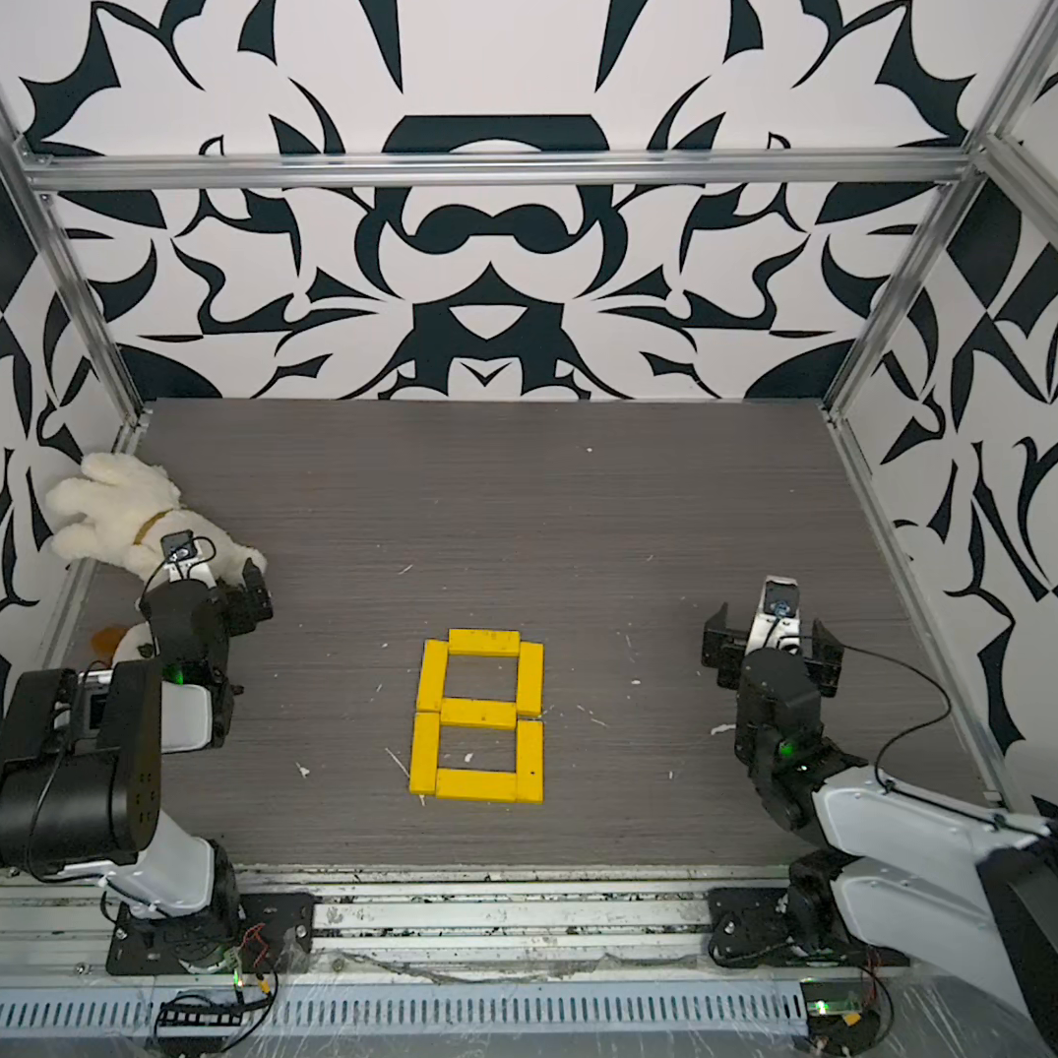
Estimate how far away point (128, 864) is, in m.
0.482
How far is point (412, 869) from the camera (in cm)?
81.3
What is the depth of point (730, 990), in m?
0.729
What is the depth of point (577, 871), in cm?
81.3
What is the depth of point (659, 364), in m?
1.220
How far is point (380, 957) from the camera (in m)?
0.746
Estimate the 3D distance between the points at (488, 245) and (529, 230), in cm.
5.9
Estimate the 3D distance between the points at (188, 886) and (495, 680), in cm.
41.9
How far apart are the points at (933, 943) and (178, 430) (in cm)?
113.6
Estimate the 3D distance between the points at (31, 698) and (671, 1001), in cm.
65.1
